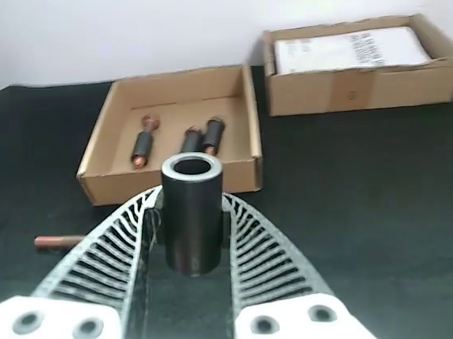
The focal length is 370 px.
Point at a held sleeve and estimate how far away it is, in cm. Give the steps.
Pixel: (192, 223)
Endpoints: (191, 153), (193, 275)
Size in pixels = √((193 - 191)² + (275 - 153)²) = 122 px
Real size ≈ 4.1 cm
Distance from the camera = focal length × real size / size in pixels = 370 × 4.1 / 122 = 12.4 cm
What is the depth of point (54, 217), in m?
0.337
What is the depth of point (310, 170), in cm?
33.4
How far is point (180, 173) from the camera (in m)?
0.125
